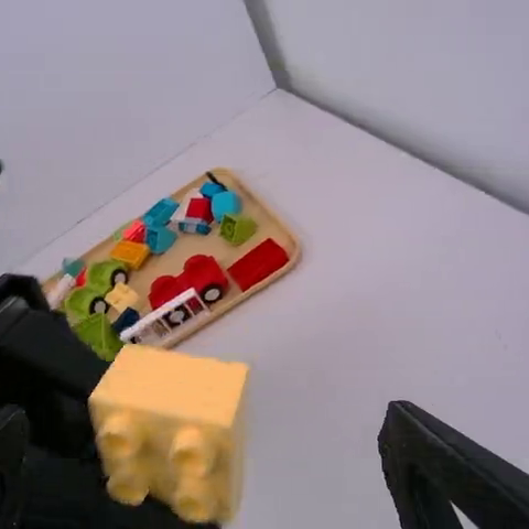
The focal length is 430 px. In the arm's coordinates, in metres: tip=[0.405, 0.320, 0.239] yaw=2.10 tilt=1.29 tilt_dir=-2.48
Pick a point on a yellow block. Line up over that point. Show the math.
Yellow block: pixel (171, 423)
Going straight down, the gripper lands at: (207, 428)
Gap right in the image ≈ -0.006 m
Gap up in the image ≈ 0.000 m
Image right, in the arm's axes = (cos(yaw), sin(yaw)) = (cos(2.10), sin(2.10)) = (-0.505, 0.863)
Image up, in the arm's axes = (-sin(yaw), cos(yaw)) = (-0.863, -0.505)
Move = gap right × image right + gap up × image up = -0.006 × (-0.505, 0.863) + 0.000 × (-0.863, -0.505) = (0.003, -0.005) m
Target = tip + move = (0.405, 0.320) + (0.003, -0.005) = (0.408, 0.315) m
Length of the move = √(0.003² + (-0.005)²) = 0.006 m
Lined up before the move (within 0.02 m)? 0.006 < 0.02, so yes
